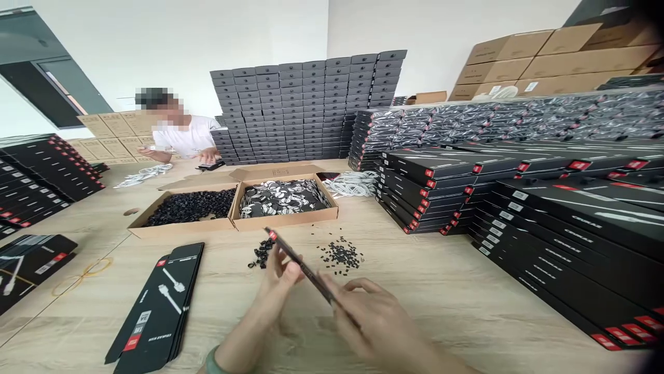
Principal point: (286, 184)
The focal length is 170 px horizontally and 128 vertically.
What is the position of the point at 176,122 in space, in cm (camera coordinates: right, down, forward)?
(-65.1, -48.6, 98.0)

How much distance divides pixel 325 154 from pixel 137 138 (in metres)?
3.032

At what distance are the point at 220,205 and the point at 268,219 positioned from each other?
219 millimetres

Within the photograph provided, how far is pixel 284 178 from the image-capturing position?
71.0 cm

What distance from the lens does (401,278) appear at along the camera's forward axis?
1.111ft

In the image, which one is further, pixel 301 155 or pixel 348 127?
pixel 301 155

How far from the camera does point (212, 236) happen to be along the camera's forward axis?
0.491m

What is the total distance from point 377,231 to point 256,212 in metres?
0.358

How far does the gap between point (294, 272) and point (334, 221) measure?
12.26 inches

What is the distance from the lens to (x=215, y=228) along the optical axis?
507 mm

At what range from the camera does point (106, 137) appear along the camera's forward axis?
2.361 metres

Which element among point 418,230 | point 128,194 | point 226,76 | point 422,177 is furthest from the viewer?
point 128,194

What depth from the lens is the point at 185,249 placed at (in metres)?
0.450

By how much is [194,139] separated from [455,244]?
1.494 m

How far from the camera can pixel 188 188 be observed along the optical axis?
2.379 ft

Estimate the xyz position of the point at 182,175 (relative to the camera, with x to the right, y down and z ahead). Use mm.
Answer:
(-609, -71, 970)

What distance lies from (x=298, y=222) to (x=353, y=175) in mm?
371

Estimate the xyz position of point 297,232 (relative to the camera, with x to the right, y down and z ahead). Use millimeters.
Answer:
(31, 184, 475)

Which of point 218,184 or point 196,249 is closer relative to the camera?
point 196,249

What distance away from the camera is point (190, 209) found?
1.969 feet

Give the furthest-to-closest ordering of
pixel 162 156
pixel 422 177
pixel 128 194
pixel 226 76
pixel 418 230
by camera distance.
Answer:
pixel 162 156, pixel 128 194, pixel 226 76, pixel 418 230, pixel 422 177

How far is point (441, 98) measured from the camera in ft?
6.483
